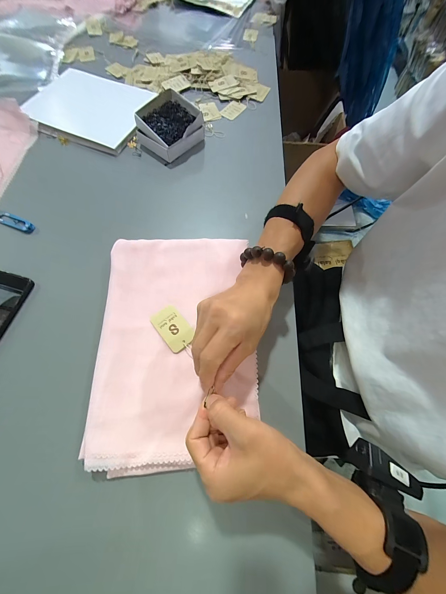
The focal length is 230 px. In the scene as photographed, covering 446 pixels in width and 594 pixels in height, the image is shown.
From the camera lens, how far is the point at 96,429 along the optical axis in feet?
0.912

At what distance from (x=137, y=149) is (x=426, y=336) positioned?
584mm

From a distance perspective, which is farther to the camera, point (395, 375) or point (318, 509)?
point (395, 375)

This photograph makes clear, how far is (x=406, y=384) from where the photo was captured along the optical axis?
0.897ft

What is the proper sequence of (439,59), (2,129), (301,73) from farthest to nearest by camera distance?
(439,59)
(301,73)
(2,129)

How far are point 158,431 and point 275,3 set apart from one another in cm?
113.6

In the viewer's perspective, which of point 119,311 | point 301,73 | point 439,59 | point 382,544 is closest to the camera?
point 382,544

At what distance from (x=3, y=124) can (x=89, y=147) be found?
19.3 centimetres

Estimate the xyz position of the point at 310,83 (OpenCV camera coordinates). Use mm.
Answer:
(357, -871, 934)

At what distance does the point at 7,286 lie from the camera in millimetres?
361

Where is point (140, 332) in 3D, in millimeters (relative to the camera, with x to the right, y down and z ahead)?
(-117, 50, 326)

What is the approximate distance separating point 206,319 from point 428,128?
0.906ft

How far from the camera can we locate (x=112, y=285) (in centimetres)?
34.4

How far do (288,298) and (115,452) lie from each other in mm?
310

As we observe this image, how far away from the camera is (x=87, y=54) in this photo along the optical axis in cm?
61.0

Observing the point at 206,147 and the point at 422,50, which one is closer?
the point at 206,147

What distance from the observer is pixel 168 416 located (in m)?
0.291

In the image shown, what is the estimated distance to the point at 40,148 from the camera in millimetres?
488

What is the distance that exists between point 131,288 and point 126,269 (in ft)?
0.101

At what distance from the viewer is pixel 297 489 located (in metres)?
0.198

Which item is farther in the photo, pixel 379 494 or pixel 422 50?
pixel 422 50

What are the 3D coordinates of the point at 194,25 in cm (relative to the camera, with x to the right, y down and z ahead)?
(-8.2, -77.7, 65.7)

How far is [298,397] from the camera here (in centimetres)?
31.8
